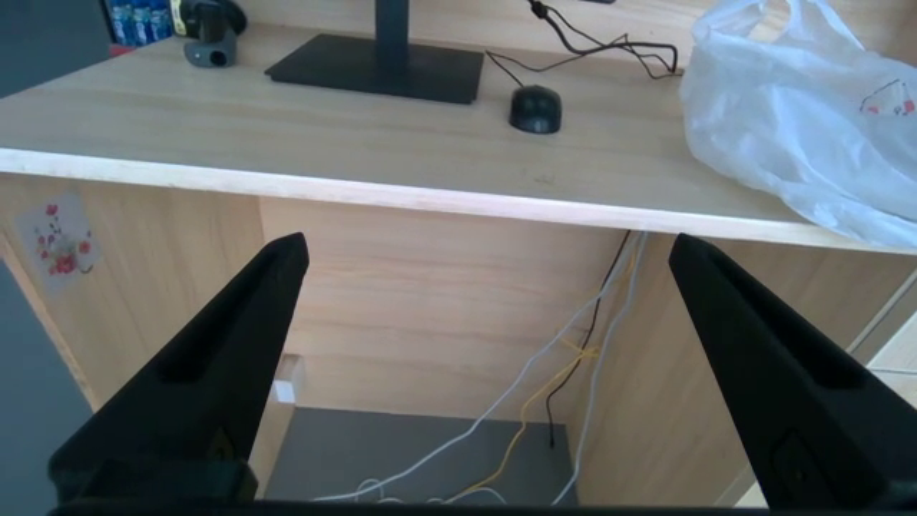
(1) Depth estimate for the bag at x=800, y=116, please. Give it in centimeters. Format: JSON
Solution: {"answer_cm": 33.3}
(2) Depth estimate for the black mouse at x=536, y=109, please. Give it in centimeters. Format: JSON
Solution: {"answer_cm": 45.3}
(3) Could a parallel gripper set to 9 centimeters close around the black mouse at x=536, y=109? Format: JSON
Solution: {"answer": true}
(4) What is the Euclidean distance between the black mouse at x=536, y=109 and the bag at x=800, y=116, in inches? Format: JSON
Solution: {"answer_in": 8.3}
